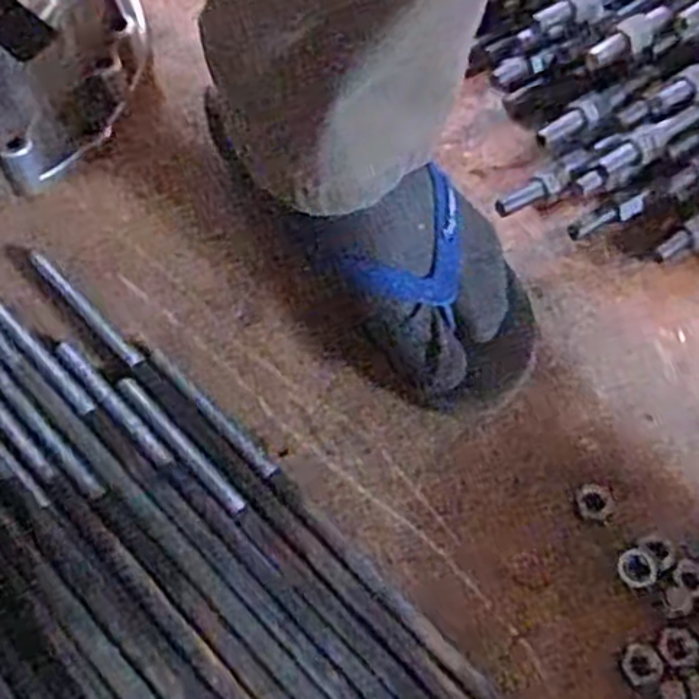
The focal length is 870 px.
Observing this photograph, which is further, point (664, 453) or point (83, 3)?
point (83, 3)

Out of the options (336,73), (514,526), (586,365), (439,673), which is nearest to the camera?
(336,73)

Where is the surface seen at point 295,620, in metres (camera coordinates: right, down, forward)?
(-0.026, 0.129, 0.417)

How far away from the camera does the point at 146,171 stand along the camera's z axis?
56.6 cm

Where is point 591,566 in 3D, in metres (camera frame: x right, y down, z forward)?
(0.124, 0.111, 0.445)

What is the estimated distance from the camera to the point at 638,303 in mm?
534

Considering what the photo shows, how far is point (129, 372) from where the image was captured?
48.0 centimetres

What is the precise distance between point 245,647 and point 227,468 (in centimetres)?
9.2

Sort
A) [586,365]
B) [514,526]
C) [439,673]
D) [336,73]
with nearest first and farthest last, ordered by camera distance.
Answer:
[336,73] → [439,673] → [514,526] → [586,365]

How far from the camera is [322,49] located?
349mm

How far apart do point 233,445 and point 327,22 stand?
0.23m

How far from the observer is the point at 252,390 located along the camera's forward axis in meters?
0.49

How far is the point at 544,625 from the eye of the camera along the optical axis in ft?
1.42

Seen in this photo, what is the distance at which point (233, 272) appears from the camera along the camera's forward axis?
20.77 inches

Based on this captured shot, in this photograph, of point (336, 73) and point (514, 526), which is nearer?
point (336, 73)

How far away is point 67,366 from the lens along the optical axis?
48.2cm

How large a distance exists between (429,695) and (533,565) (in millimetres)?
89

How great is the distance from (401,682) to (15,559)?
192 millimetres

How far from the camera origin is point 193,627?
0.41 meters

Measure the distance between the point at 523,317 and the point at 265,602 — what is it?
0.22m

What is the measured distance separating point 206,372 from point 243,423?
0.04 m

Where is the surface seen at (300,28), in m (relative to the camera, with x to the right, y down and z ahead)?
(-0.019, -0.127, 0.340)

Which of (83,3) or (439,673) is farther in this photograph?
(83,3)
